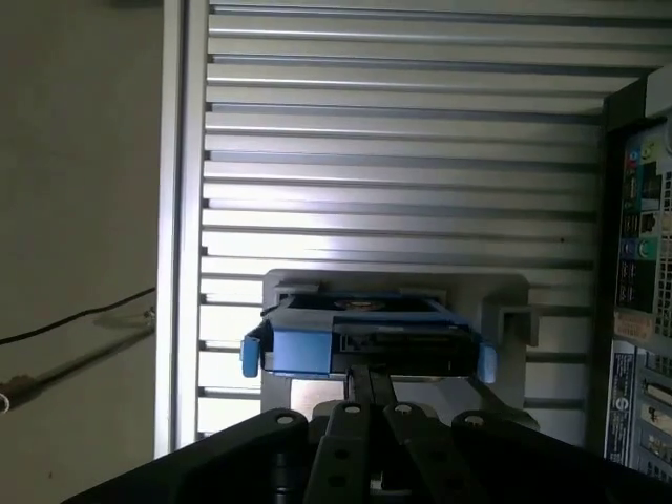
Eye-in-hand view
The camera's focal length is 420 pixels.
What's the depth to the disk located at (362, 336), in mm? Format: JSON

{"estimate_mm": 196}

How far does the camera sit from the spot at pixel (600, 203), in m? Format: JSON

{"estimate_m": 0.348}

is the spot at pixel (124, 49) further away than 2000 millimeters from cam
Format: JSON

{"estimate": false}

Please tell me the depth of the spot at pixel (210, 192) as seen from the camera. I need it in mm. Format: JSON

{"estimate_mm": 355}

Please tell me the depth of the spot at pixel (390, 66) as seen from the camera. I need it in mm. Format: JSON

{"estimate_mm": 352}

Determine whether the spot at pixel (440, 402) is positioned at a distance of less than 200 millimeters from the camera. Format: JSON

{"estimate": false}

